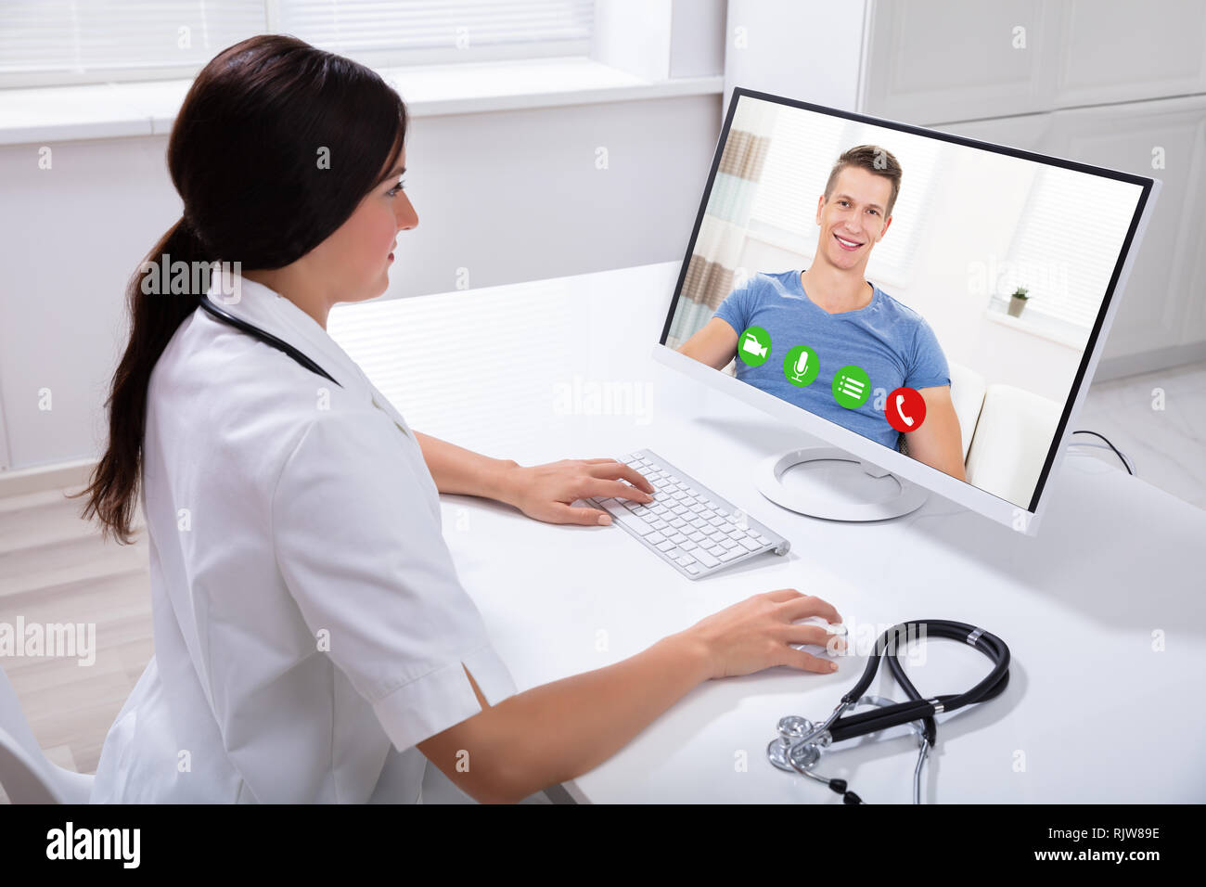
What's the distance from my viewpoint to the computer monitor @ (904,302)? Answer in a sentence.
Looking through the camera, the computer monitor @ (904,302) is about 2.01 meters away.
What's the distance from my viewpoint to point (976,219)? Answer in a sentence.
Looking through the camera, point (976,219) is about 1.94 meters away.
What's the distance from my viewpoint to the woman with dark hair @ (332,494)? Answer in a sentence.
Looking through the camera, the woman with dark hair @ (332,494) is about 1.60 meters away.
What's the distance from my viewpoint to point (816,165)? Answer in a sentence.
Looking through the camera, point (816,165) is about 2.12 meters away.
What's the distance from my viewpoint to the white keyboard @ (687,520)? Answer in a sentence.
Looking through the camera, the white keyboard @ (687,520) is about 2.06 meters away.
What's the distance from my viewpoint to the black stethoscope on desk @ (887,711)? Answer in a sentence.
Looking through the camera, the black stethoscope on desk @ (887,711) is about 1.70 meters away.
